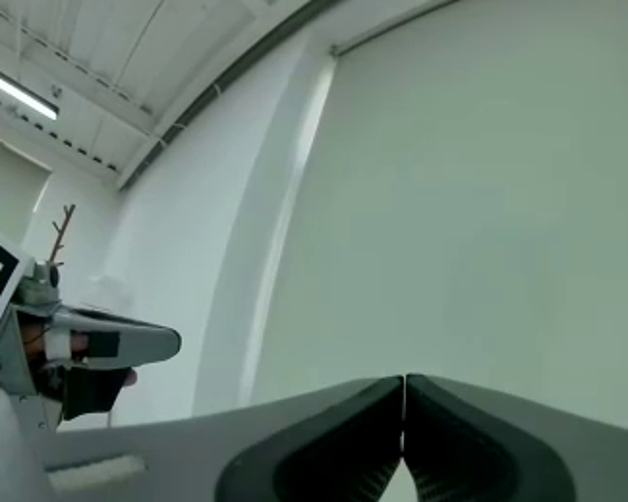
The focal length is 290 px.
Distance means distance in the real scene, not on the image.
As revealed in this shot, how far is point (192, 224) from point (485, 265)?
3.908 ft

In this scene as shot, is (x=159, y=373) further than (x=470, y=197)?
Yes

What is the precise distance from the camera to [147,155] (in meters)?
3.305

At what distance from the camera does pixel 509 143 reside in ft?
1.832

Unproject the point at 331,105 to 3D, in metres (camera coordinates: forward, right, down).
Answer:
(1.210, 0.050, -0.634)

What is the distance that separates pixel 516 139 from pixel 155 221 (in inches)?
80.63

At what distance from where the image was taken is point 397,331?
615 millimetres

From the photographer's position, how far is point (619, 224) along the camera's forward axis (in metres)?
0.336

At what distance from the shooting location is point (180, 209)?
5.089 ft

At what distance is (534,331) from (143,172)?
4157mm

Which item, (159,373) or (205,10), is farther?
(205,10)

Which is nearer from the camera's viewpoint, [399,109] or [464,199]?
[464,199]

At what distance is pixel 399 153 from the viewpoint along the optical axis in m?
0.808

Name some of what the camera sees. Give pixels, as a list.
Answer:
- long ceiling strip lamp (8, 85)

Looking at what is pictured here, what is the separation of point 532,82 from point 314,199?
0.774m

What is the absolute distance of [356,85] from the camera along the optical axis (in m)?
1.135

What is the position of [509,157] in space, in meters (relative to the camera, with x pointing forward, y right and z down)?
(0.547, 0.437, -0.221)

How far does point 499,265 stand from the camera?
0.493m
